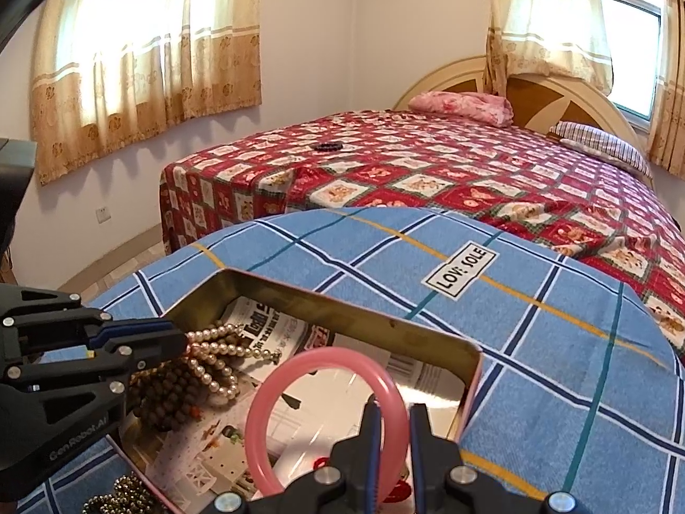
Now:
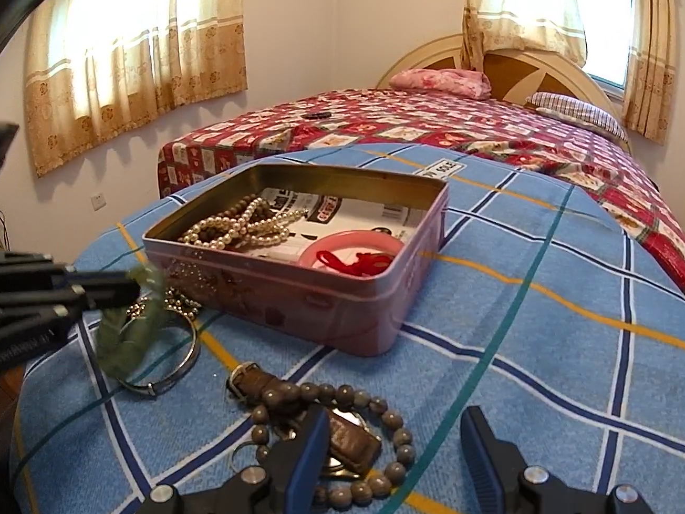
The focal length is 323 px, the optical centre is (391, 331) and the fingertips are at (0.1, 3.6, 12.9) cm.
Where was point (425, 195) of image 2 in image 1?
[445, 349]
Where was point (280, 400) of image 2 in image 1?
out of view
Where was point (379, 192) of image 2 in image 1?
[385, 336]
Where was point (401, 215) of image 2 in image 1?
[412, 371]
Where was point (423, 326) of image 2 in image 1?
out of view
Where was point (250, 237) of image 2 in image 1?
[215, 389]
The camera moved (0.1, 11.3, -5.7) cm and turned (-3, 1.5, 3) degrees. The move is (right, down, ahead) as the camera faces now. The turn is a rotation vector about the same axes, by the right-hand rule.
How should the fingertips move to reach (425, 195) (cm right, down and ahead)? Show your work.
In image 1: (445, 349)
Lens distortion: too large to triangulate
Depth by eye ≈ 24.4 cm
Right of the camera ≈ 2.8 cm
Down from the camera ≈ -11.1 cm
Offset = (right, down, depth) - fingertips = (2.8, -11.1, 24.4) - (0.1, 3.6, 12.9) = (2.7, -14.7, 11.5) cm
Between the fingers? no
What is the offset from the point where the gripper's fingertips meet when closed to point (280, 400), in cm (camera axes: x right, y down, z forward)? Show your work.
In image 1: out of view, so can't triangulate
Depth by eye ≈ 12.2 cm
Right of the camera ≈ -4.4 cm
Down from the camera ≈ 2.7 cm
Offset = (right, down, depth) - fingertips = (-4.4, 2.7, 12.2) - (0.1, 3.6, 12.9) = (-4.5, -0.9, -0.7) cm
Between the fingers? maybe
